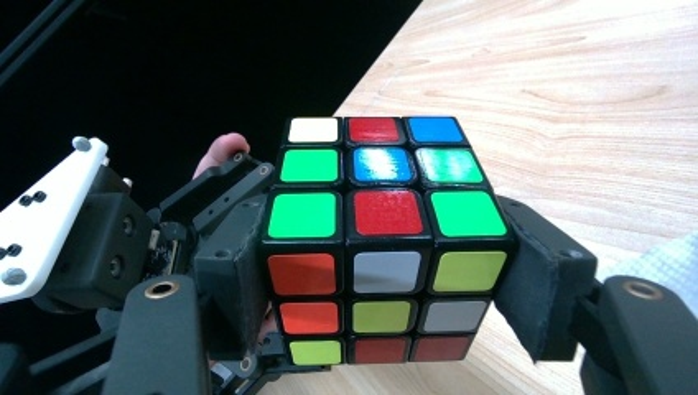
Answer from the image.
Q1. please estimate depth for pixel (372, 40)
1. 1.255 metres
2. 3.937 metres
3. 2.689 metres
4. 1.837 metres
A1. 1

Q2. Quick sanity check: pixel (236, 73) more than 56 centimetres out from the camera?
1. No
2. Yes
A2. 2

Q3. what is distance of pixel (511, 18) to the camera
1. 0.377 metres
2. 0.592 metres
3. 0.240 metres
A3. 1

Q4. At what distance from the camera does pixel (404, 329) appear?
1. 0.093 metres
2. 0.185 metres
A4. 1

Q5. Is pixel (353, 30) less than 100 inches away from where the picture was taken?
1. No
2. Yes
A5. 2

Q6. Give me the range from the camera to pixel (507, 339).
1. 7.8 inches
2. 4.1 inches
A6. 1

